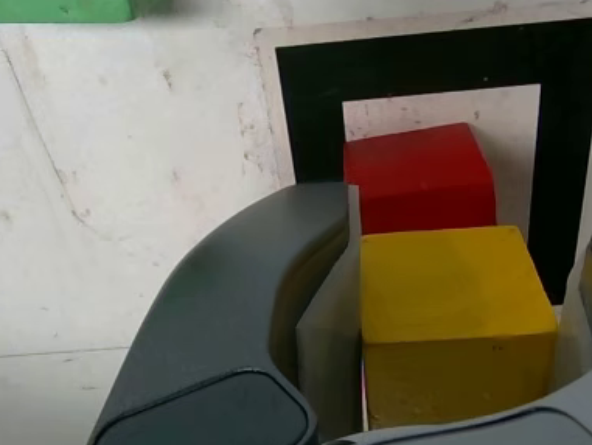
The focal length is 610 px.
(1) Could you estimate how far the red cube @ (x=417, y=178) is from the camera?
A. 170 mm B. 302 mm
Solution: A
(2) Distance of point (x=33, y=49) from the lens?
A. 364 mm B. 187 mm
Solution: B
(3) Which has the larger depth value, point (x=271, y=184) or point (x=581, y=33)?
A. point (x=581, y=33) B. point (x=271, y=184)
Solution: B
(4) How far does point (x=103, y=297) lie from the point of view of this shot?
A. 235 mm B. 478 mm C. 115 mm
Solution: A
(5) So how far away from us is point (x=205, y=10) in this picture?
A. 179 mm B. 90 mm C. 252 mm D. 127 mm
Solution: A
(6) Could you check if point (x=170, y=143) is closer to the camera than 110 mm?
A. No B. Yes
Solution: A
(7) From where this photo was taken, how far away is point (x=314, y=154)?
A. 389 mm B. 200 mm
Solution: B
